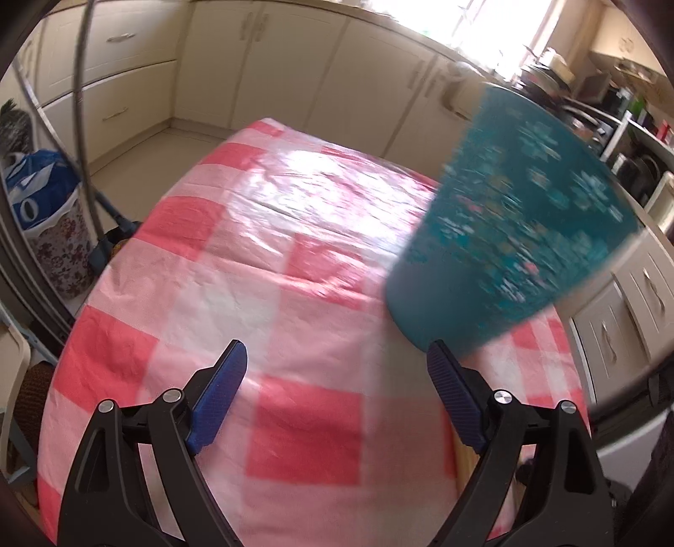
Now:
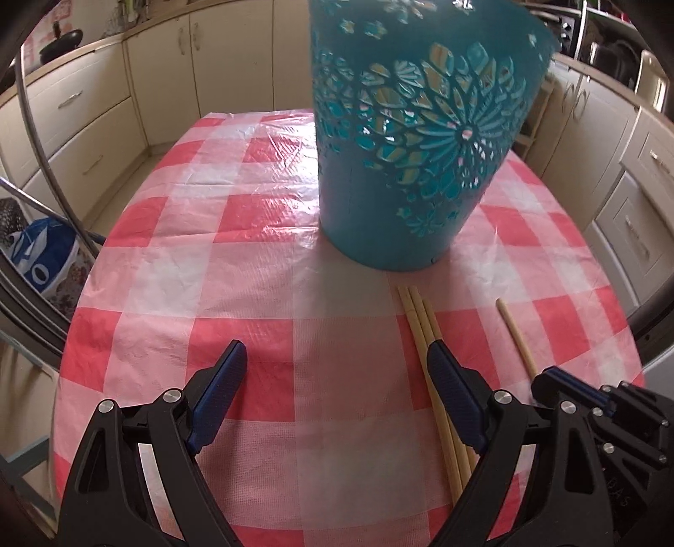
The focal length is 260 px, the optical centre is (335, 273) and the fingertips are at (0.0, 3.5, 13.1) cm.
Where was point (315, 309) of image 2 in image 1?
[381, 388]
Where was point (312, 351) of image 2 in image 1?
[376, 426]
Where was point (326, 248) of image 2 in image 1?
[390, 326]
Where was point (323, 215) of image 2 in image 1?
[393, 291]
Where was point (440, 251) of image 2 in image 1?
[478, 349]
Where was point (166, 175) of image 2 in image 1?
[222, 177]
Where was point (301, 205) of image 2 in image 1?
[366, 270]
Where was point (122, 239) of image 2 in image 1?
[162, 239]
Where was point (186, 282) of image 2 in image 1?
[249, 325]
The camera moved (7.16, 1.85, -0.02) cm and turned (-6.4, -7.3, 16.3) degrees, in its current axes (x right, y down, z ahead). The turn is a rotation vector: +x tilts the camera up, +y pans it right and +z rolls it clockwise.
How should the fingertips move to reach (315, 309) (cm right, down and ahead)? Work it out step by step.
Same point in image 1: (381, 388)
Lens distortion: small
Corrected for the turn = (381, 388) rotated by (6.4, 7.3, -16.3) degrees = (440, 337)
Parallax in x = 440 - 315 = 125 px
Pixels from centre = 440 - 335 = 105 px
Depth = (focal length * move right - pixels from centre * move ahead) / parallax = (260 * 7.16 - 105 * (-0.02)) / 125 = (1861.6 - (-2.1)) / 125 = 1863.7 / 125 = 14.9 cm
Right of the camera = (x - centre x) * depth / focal length = (315 - 335) * 14.9 / 260 = -1.1 cm
Down from the camera = (y - centre y) * depth / focal length = (309 - 273) * 14.9 / 260 = 2.1 cm
Offset = (right, down, depth) - fingertips = (-1.1, 2.1, 14.9) - (0.0, 3.5, 13.1) = (-1.1, -1.4, 1.8) cm
Would closing now pinch that exact spot? no
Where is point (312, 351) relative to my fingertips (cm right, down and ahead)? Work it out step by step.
Same point in image 1: (376, 426)
Lens distortion: too large to triangulate
Depth ≈ 12.7 cm
Right of the camera = (x - centre x) * depth / focal length = (312 - 335) * 12.7 / 260 = -1.1 cm
Down from the camera = (y - centre y) * depth / focal length = (351 - 273) * 12.7 / 260 = 3.8 cm
Offset = (right, down, depth) - fingertips = (-1.1, 3.8, 12.7) - (0.0, 3.5, 13.1) = (-1.1, 0.3, -0.4) cm
Would closing now pinch that exact spot? yes
